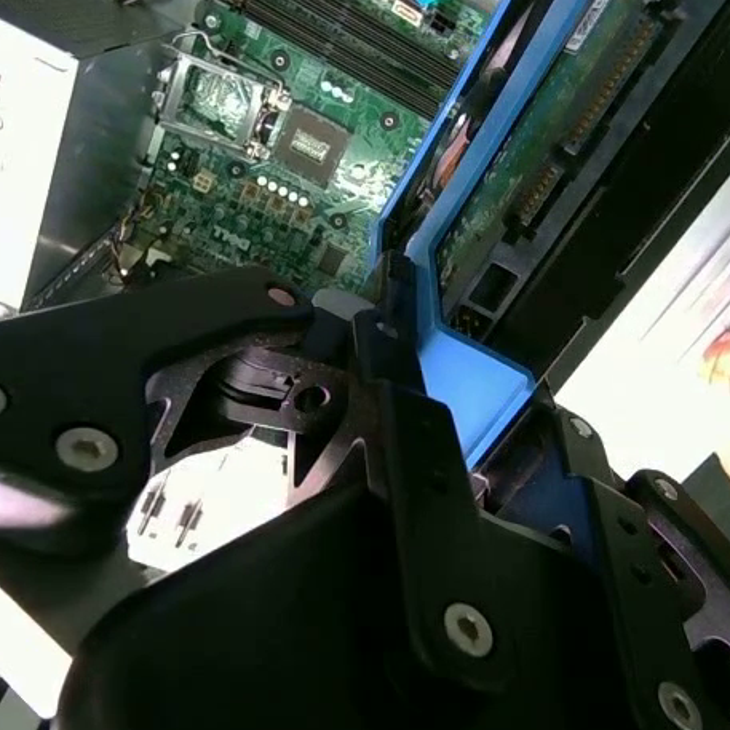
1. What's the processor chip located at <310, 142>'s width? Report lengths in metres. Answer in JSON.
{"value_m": 0.039}
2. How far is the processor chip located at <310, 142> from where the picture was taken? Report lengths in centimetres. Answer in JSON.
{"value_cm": 40.7}
